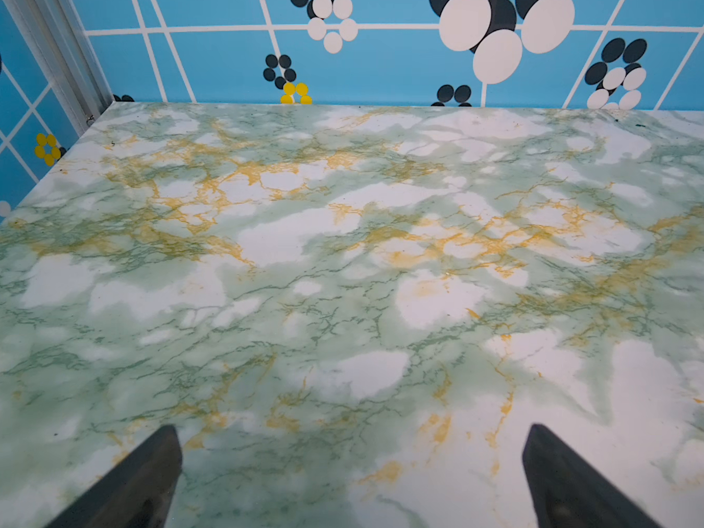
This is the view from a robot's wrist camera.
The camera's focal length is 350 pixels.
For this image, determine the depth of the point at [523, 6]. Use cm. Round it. 36 cm.
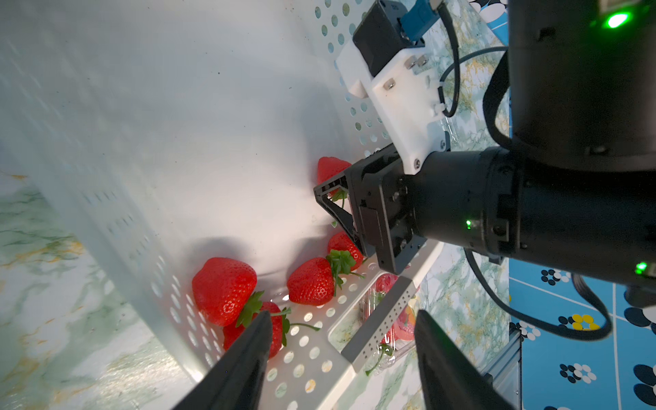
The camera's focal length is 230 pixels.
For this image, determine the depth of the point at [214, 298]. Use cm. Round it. 16 cm.
